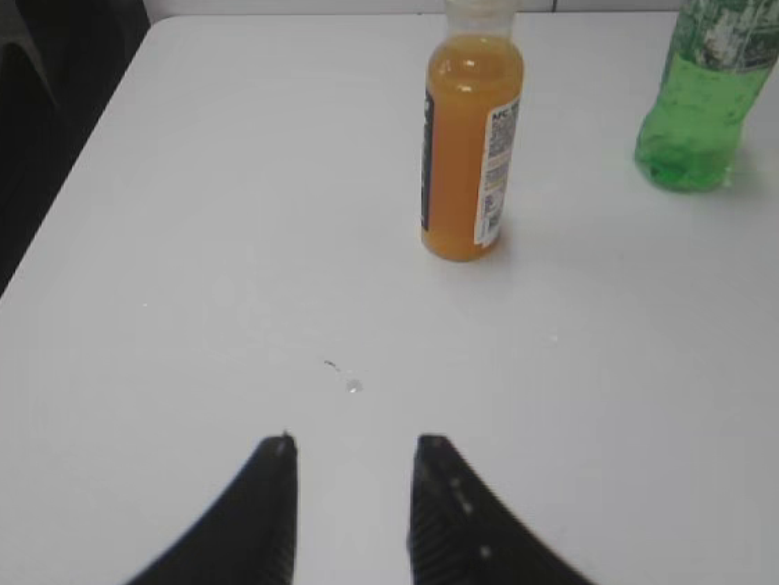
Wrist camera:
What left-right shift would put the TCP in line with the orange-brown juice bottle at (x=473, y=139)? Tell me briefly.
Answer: 0.068 m right, more or less.
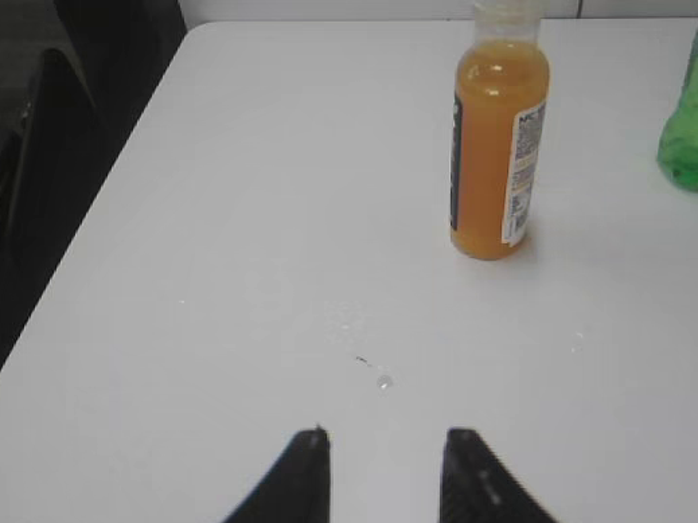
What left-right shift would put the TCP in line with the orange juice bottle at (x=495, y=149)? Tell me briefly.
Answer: 0.066 m right, more or less.
